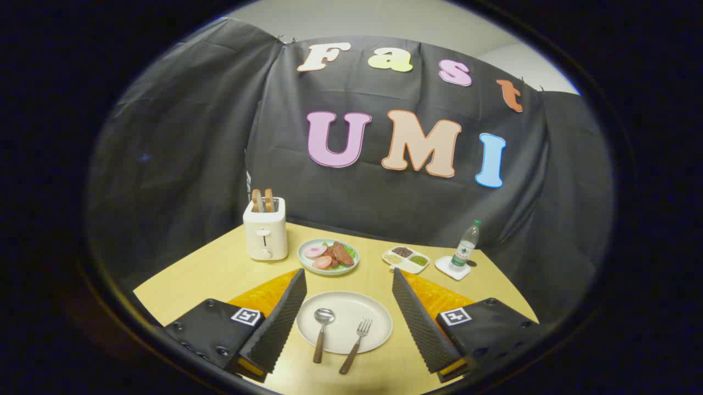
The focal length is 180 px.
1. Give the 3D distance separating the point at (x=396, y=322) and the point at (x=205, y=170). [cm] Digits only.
105.7
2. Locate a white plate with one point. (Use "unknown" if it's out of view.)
(x=351, y=306)
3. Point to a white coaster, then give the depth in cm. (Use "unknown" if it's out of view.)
(x=451, y=267), 59.3 centimeters
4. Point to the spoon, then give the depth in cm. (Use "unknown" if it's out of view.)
(x=322, y=332), 27.2 centimeters
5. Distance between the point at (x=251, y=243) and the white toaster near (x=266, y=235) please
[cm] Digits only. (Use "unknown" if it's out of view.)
6.2
